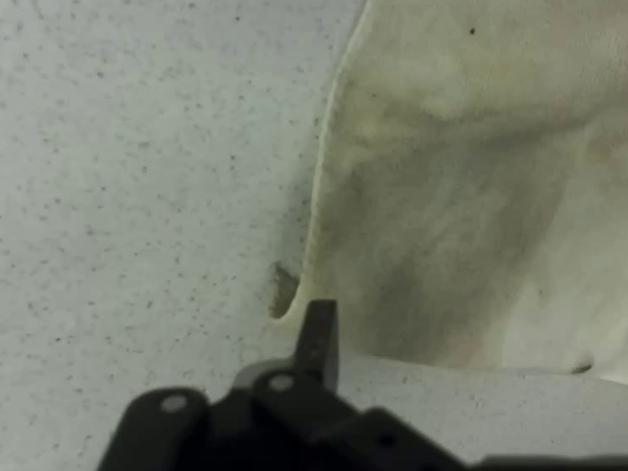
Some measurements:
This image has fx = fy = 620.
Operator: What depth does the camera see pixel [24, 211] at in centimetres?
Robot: 21.5
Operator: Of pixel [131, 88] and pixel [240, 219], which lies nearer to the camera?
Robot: pixel [131, 88]
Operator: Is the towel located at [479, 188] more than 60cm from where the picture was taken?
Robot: nope
